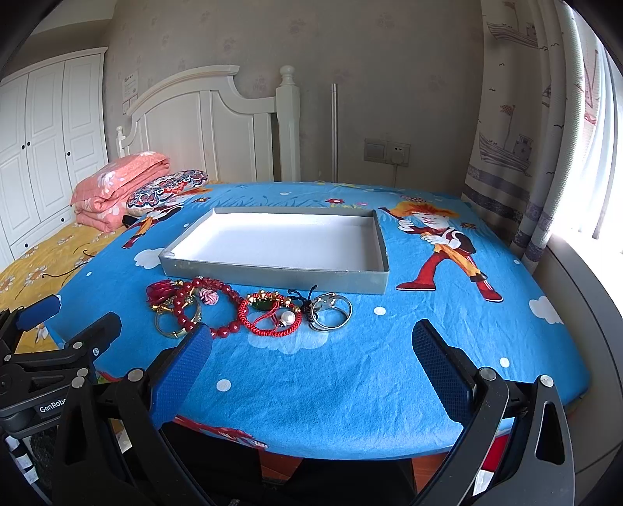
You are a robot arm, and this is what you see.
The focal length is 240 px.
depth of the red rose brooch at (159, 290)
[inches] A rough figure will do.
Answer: 9 inches
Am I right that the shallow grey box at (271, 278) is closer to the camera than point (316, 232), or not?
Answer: Yep
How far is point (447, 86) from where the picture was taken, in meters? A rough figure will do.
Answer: 0.59 meters
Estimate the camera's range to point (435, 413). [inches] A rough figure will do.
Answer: 5 inches
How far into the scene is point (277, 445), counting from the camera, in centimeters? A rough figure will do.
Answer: 13 centimeters
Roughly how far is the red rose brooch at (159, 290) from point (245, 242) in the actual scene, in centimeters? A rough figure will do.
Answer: 16 centimeters
